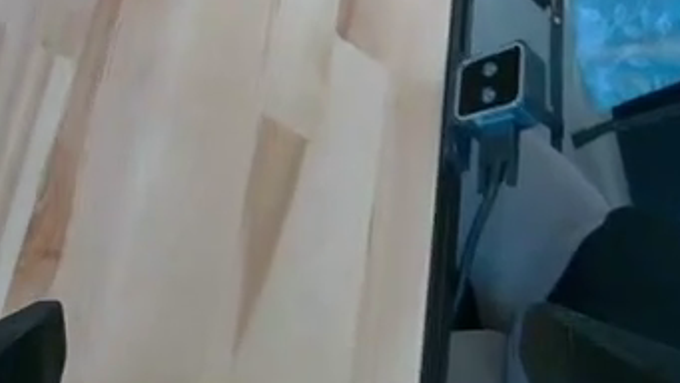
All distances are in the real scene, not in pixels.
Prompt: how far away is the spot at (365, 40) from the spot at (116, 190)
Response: About 19.3 centimeters apart.

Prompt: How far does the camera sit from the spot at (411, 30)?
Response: 43.1 centimeters or so.

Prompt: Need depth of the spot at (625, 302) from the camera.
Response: The spot at (625, 302) sits about 74.5 centimeters away.

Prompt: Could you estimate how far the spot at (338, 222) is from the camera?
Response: Somewhere near 35.0 centimeters.

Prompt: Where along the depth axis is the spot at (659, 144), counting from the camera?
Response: Looks like 240.9 centimeters.

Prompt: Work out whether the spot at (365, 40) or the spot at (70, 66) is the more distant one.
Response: The spot at (365, 40) is more distant.

